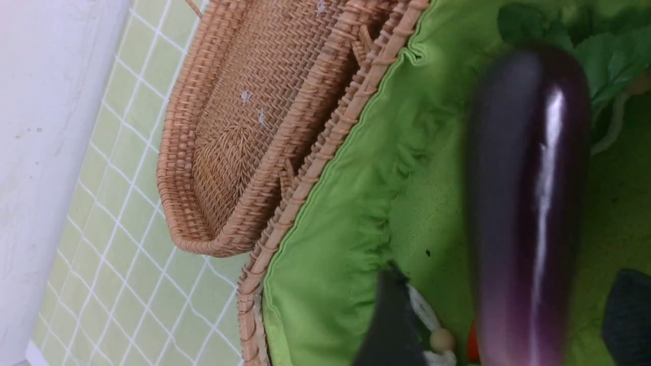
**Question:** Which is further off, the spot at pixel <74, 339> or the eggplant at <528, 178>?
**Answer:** the spot at pixel <74, 339>

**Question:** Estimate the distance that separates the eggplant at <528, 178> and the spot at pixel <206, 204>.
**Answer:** 0.194 meters

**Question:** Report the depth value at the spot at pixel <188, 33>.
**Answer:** 0.382 meters

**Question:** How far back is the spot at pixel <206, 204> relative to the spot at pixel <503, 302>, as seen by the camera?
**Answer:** 0.106 meters

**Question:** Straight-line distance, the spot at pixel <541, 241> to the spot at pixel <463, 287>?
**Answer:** 0.085 meters

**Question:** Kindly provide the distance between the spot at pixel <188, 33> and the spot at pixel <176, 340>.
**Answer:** 0.263 meters

